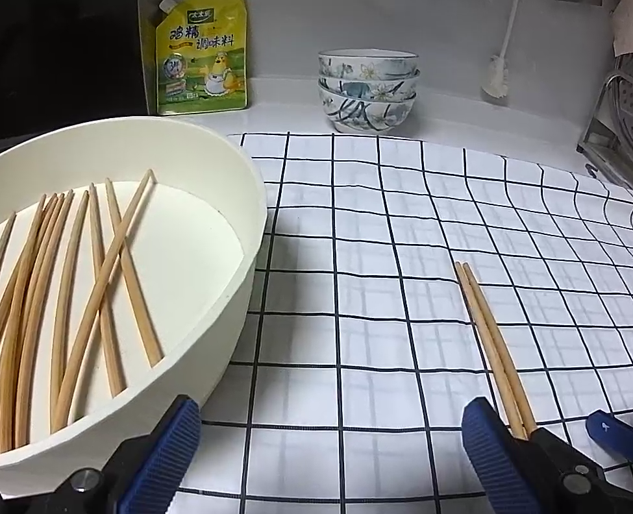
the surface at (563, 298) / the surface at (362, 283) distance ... 6.7 inches
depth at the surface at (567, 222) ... 14.5 inches
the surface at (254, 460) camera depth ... 6.9 inches
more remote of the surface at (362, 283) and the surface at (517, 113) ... the surface at (517, 113)
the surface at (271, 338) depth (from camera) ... 9.2 inches
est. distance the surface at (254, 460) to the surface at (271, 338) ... 3.0 inches
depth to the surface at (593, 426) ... 7.2 inches
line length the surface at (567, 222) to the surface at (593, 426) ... 10.0 inches
